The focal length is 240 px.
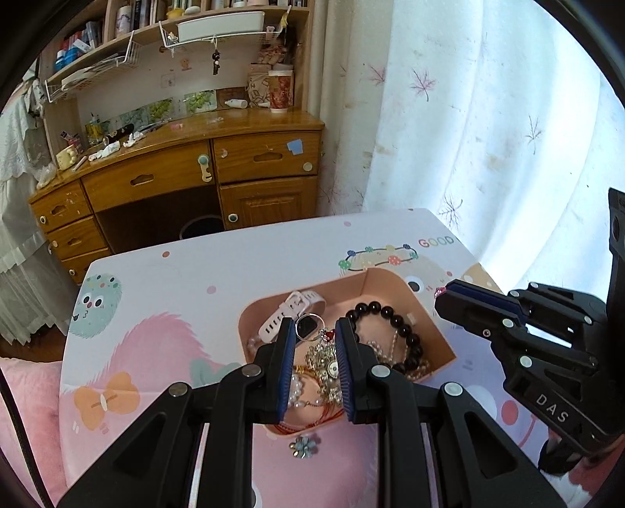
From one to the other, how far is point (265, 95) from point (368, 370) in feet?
3.58

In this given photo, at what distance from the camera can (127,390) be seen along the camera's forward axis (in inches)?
7.01

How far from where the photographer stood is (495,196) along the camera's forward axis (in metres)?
0.28

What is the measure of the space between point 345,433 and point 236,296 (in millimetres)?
196

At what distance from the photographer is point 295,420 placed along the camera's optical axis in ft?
0.60

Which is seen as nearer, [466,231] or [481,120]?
[481,120]

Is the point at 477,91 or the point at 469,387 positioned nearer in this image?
the point at 469,387

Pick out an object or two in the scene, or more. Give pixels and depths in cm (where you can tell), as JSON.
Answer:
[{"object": "table", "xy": [187, 273], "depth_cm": 30.0}, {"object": "white watch", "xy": [291, 310], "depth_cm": 20.6}, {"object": "wooden desk", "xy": [203, 156], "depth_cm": 61.9}, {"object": "black bead bracelet", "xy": [395, 318]}, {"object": "white curtain", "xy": [488, 117], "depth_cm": 24.0}, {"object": "pink tray", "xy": [385, 282], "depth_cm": 26.5}]

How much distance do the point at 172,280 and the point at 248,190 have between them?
0.53 meters

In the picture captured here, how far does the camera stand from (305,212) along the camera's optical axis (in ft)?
2.89

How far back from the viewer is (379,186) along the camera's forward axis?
477mm

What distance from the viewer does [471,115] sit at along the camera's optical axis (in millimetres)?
275

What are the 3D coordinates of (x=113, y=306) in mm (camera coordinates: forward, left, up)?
(248, 275, -57)

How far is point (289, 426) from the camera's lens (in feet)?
0.58

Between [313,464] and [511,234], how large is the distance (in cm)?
39.7

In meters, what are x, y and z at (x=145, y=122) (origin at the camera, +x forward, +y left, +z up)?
(0.828, 0.829, 0.710)

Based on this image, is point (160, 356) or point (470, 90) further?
point (470, 90)

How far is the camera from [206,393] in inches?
2.70
